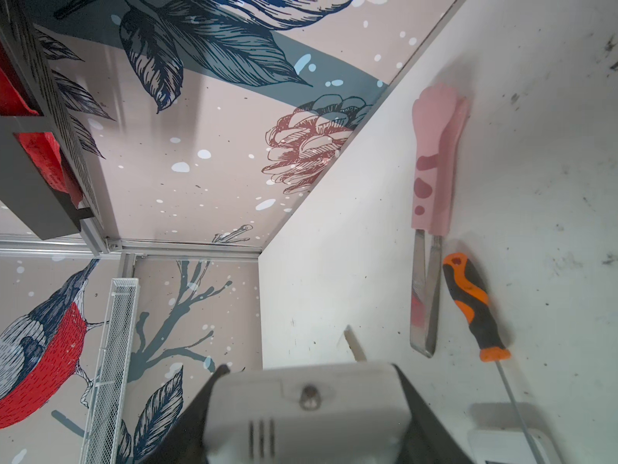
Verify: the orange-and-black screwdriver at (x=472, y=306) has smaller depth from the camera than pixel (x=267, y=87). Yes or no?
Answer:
Yes.
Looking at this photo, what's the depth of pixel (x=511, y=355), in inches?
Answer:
7.4in.
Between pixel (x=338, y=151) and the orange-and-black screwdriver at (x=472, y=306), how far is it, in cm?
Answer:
33.6cm.
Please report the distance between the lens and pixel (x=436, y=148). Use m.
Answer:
0.233m.
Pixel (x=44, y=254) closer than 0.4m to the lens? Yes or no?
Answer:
No.
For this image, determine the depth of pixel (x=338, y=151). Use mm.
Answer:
471mm.
